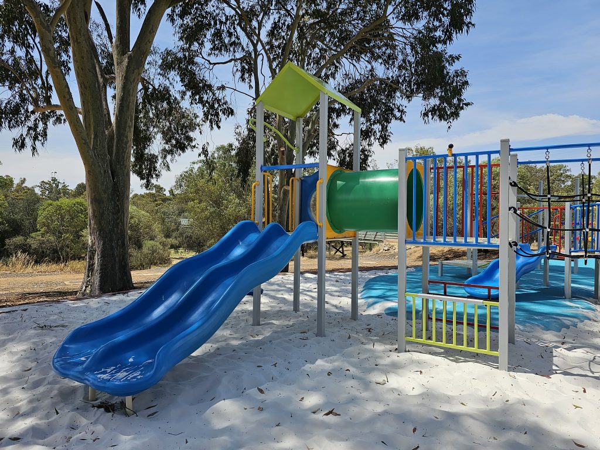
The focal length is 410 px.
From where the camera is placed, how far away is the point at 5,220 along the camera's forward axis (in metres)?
20.8

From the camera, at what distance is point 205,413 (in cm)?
303

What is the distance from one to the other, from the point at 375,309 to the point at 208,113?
28.4ft

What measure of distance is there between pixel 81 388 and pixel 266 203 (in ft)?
10.5

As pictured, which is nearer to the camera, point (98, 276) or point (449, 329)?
point (449, 329)

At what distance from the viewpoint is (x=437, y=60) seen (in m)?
11.0

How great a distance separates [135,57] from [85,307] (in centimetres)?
523

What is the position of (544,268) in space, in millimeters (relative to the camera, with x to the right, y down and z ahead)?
(5053, 889, 8484)

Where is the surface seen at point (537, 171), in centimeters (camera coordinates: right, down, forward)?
(1514, -339, 2623)

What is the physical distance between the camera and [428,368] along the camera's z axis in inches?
154

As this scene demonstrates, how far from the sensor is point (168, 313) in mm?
4020

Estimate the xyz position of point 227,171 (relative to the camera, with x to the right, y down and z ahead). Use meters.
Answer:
(-4.55, -3.31, 25.62)

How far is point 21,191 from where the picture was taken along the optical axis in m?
37.3

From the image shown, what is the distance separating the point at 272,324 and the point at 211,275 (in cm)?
158

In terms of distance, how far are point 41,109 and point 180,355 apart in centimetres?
867

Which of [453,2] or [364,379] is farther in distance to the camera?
[453,2]

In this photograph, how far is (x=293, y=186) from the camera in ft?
19.4

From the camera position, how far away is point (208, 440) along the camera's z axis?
265 cm

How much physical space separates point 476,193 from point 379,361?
197 cm

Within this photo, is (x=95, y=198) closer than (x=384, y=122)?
Yes

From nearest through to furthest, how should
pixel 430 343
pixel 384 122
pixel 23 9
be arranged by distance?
pixel 430 343
pixel 23 9
pixel 384 122

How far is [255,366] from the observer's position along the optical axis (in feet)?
13.0

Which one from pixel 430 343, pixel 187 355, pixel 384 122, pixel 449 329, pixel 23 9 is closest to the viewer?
pixel 187 355
